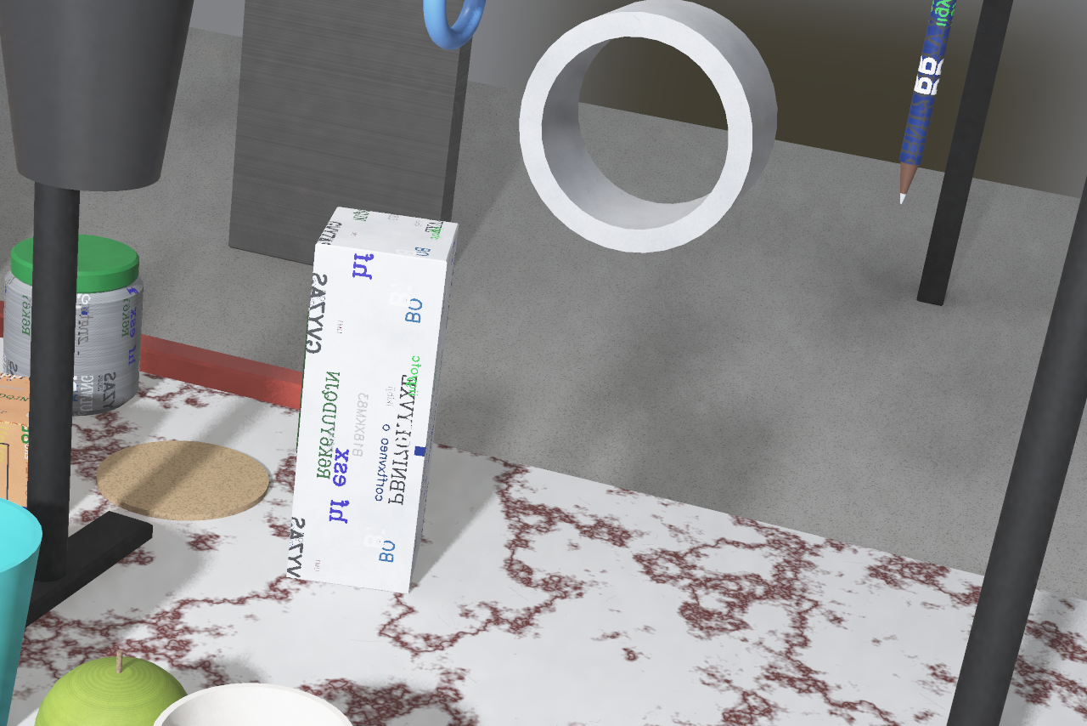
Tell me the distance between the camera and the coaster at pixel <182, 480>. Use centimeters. 102.6 cm.
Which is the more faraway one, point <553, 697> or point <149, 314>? Point <149, 314>.
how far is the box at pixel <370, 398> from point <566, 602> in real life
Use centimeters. 16.9 cm.
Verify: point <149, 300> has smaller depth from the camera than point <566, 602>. No.
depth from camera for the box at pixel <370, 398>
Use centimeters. 89.9 cm.
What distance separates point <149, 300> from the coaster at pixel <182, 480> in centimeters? 218.7 cm.
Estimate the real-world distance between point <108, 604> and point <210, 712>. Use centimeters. 23.4 cm.
